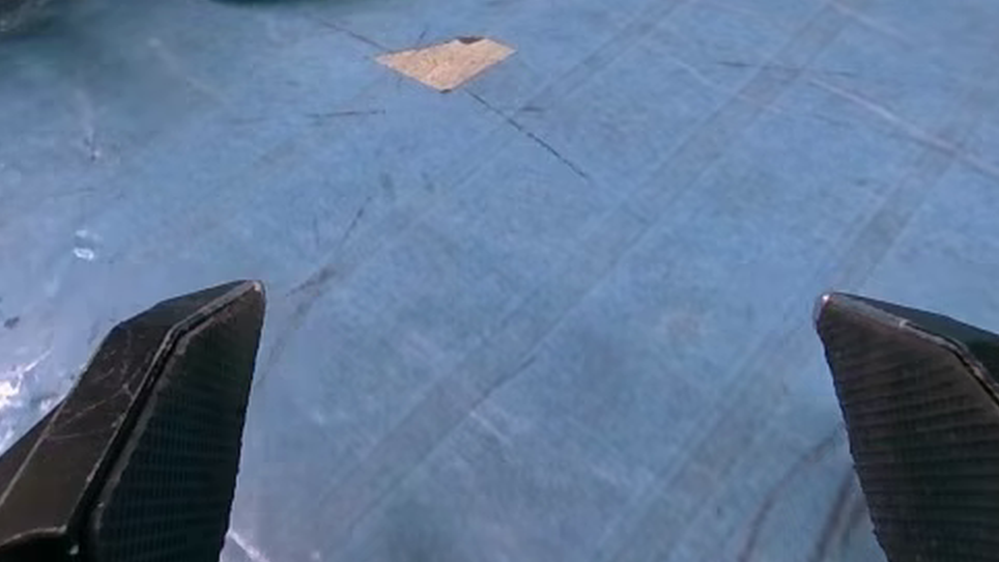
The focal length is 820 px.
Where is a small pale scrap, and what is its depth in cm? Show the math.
Pixel: (444, 65)
Edge pixels: (407, 74), (512, 51)
Apparent size = √((512 − 407)² + (74 − 51)²) = 107 px
Actual size ≈ 2.8 cm
Distance from the camera = focal length × actual size ÷ apparent size = 820 × 2.8 ÷ 107 = 21.5 cm
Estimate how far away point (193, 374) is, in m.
0.08
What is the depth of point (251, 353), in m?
0.10
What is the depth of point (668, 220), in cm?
16.1
